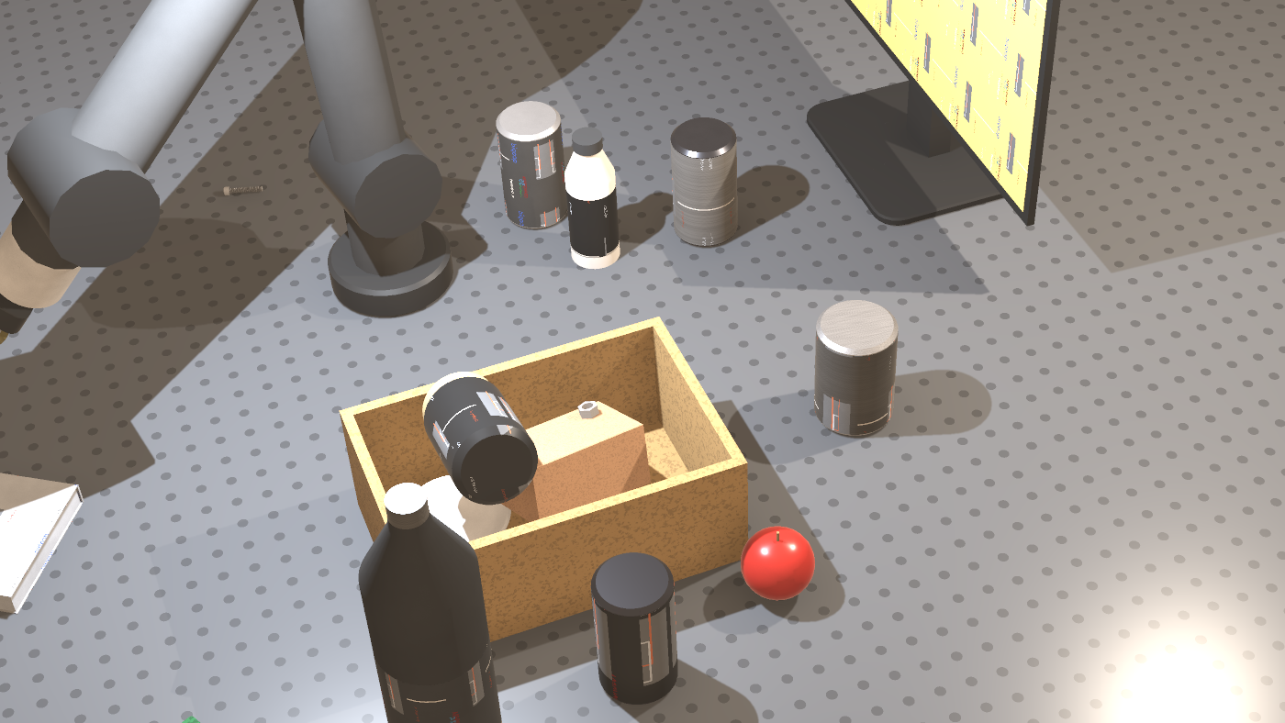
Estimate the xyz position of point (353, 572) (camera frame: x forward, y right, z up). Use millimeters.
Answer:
(1790, -254, -186)

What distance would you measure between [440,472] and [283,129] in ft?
1.953

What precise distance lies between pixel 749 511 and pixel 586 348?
0.207 metres

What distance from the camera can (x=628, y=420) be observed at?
178.5cm

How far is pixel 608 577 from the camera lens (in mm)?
1613

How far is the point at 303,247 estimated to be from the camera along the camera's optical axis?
2.118 m

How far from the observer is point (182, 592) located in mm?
1781

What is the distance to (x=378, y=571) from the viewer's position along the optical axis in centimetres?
145.0

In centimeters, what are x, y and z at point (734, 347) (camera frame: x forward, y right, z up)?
(198.0, 9.0, 1.4)

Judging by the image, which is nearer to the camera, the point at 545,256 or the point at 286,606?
the point at 286,606

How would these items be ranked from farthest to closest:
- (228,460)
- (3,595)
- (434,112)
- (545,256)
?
(434,112), (545,256), (228,460), (3,595)

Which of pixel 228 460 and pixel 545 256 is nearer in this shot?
pixel 228 460

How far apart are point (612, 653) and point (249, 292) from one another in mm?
655

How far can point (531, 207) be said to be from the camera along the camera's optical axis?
210.0 cm

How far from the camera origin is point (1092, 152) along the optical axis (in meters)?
2.179

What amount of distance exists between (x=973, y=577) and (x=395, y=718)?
52.5 cm

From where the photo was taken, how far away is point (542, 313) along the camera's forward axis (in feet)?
6.653
